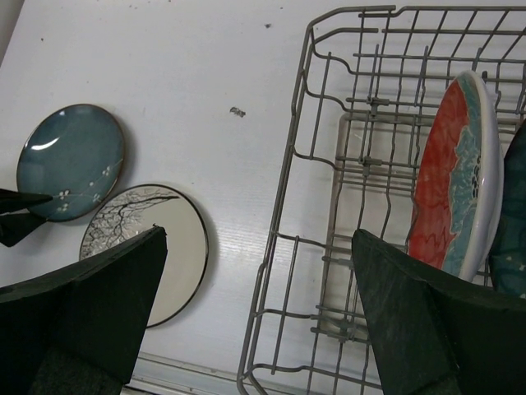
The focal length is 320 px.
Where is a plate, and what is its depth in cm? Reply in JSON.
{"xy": [71, 156], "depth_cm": 56.6}
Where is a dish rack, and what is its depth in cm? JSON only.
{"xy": [379, 66], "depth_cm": 44.8}
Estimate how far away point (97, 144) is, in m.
0.559
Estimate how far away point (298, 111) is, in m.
0.392
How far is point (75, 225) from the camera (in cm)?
54.1
